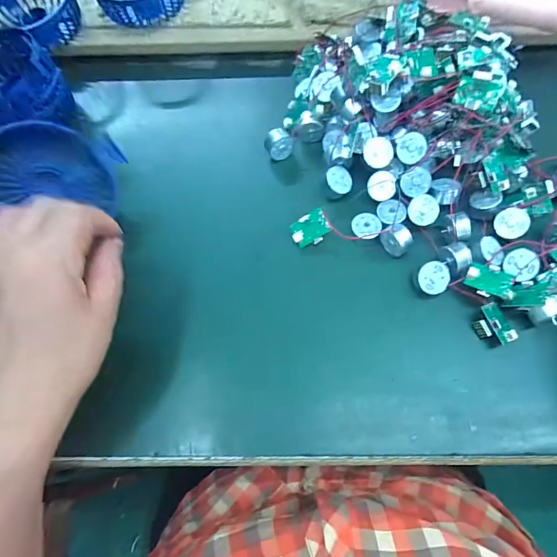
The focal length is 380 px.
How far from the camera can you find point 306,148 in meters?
0.36

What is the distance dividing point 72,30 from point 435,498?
0.54 m

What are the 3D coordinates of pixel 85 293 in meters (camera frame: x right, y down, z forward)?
(-0.109, 0.010, 0.228)

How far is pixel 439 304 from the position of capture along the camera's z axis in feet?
0.93

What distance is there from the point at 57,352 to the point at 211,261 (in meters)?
0.14

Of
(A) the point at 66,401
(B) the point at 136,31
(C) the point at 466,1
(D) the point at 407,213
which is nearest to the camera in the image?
(A) the point at 66,401

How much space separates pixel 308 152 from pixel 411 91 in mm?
98

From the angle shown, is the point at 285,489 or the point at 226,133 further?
the point at 226,133

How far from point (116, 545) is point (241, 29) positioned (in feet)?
3.31

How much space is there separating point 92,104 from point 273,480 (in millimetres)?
435

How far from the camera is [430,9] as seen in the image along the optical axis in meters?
0.35

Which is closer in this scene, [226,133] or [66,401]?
[66,401]

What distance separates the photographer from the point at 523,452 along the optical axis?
0.23 m

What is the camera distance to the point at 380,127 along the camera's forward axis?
329 mm

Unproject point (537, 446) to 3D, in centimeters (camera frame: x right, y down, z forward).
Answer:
(17.2, 11.2, 23.4)

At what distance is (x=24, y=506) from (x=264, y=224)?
249mm

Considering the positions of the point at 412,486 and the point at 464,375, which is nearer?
the point at 464,375

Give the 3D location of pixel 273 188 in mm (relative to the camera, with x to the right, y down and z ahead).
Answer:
(-2, -78, 353)

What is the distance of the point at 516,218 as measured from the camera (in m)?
0.29

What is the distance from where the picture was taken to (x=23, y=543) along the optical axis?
0.727 feet

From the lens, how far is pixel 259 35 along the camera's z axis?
401 mm

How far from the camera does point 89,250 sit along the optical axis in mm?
236

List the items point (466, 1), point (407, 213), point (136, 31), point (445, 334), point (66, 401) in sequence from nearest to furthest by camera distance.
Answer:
point (66, 401) → point (445, 334) → point (407, 213) → point (466, 1) → point (136, 31)
